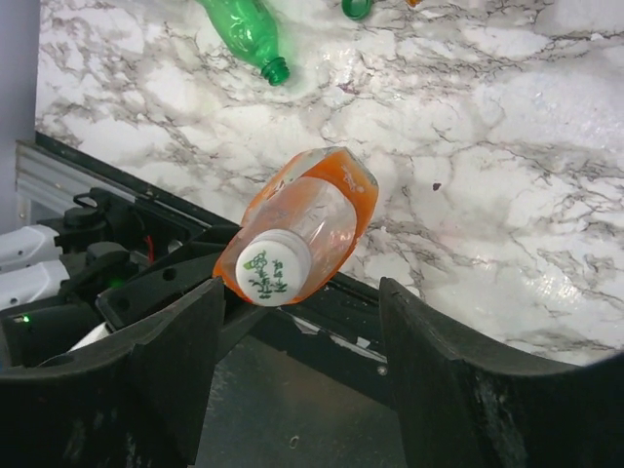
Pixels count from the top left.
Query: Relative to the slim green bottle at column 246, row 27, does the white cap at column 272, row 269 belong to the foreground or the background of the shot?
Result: the foreground
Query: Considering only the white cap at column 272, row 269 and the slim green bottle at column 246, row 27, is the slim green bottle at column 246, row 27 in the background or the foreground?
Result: the background
